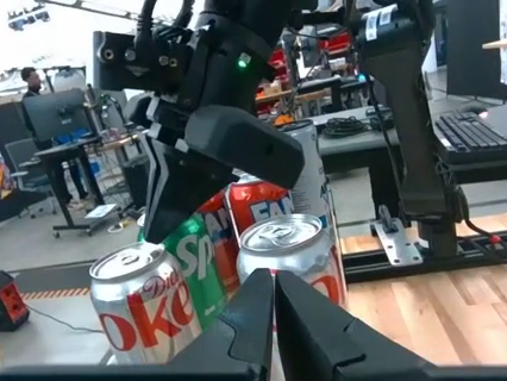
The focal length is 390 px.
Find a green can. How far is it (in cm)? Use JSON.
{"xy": [188, 243], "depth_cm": 32.8}
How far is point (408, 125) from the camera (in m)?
0.512
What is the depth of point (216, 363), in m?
0.058
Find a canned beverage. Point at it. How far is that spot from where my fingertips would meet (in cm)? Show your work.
Where the fingertips would meet: at (273, 285), depth ≈ 11.0 cm
Canned beverage: at (141, 291), depth ≈ 24.5 cm
Ahead = object depth - fingertip depth = 24.5 - 11.0 = 13.5 cm
Right of the fingertips ≈ -7.2 cm
Down from the fingertips ≈ 2.8 cm
Total distance = sqrt(ahead^2 + right^2 + down^2) = sqrt(13.5^2 + (-7.2)^2 + 2.8^2) = 15.6 cm
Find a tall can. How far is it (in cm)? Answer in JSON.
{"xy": [260, 201], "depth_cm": 38.1}
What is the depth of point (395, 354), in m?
0.060
